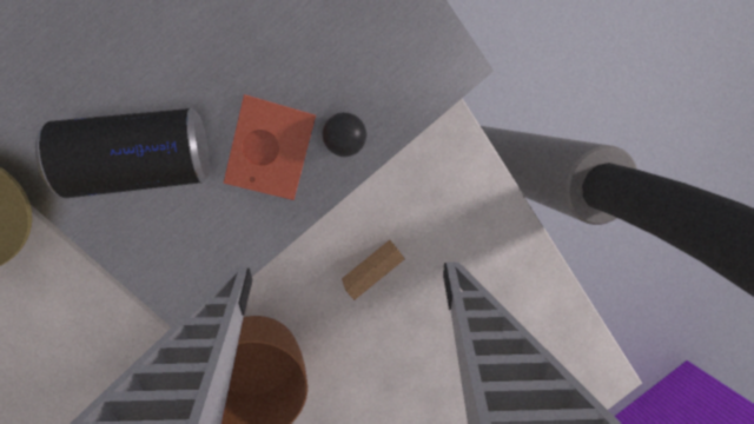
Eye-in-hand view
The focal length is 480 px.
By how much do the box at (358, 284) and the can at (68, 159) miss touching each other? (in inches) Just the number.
7
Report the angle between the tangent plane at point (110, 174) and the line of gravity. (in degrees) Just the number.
65
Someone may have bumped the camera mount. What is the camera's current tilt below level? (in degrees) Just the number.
73
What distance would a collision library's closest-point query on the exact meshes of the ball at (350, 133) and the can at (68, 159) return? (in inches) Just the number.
4
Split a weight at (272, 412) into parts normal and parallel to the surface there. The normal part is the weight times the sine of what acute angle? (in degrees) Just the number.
5
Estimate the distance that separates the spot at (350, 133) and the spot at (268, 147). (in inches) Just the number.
3
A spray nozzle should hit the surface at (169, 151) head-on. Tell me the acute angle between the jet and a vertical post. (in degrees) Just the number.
1
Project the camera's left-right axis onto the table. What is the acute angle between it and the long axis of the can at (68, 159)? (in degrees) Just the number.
5
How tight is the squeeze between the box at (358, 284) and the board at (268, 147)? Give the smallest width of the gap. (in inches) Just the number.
4
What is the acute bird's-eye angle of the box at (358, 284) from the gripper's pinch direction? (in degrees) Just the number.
36
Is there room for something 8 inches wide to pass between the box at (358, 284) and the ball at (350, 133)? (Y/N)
N
